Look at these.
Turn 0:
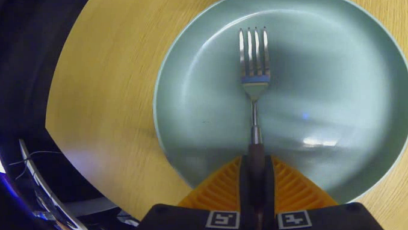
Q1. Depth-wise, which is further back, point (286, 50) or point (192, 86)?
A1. Point (192, 86)

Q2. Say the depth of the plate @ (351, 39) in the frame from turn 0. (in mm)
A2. 114 millimetres

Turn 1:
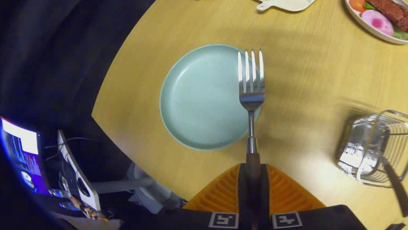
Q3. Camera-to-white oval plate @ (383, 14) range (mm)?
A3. 151 millimetres

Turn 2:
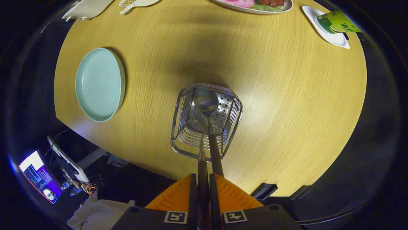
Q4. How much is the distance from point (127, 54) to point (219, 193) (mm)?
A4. 331 millimetres

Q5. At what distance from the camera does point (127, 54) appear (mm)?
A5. 241 millimetres

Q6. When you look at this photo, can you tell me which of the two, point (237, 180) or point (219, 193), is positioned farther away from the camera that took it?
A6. Point (237, 180)

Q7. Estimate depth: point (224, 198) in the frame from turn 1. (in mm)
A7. 94 millimetres

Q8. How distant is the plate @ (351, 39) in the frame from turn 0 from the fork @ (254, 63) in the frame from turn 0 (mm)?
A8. 86 millimetres

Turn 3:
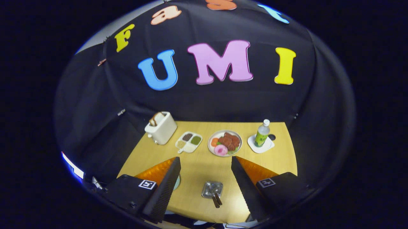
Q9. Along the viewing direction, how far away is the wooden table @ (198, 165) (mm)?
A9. 529 millimetres

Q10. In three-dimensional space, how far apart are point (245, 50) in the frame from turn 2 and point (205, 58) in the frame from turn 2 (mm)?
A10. 73 millimetres

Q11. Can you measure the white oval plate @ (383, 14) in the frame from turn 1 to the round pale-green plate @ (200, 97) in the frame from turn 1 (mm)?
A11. 446 millimetres

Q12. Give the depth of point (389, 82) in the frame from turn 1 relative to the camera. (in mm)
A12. 168 millimetres

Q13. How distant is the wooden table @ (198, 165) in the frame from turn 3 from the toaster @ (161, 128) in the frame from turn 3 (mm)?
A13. 368 millimetres

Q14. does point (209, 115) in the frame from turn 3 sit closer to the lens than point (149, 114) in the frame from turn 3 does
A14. Yep

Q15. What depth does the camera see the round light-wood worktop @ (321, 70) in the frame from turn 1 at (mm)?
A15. 238 millimetres

